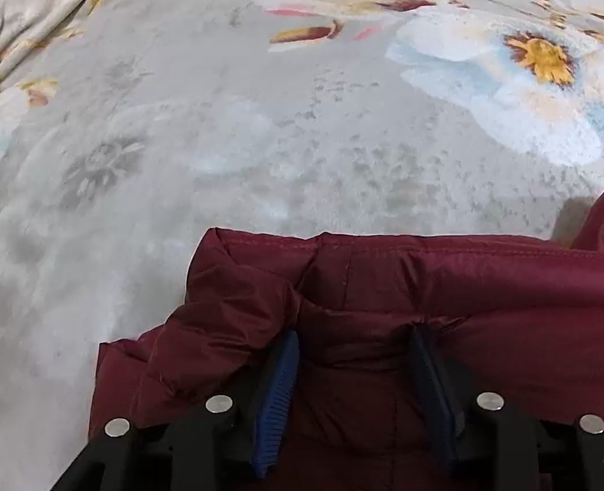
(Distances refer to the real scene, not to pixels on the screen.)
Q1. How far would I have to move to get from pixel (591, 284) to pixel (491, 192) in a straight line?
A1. They're about 7.6 centimetres apart.

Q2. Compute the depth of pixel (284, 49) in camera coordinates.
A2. Depth: 23.4 centimetres.

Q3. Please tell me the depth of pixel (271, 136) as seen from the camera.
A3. Estimated at 19.0 centimetres.

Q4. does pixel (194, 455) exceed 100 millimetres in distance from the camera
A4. nope

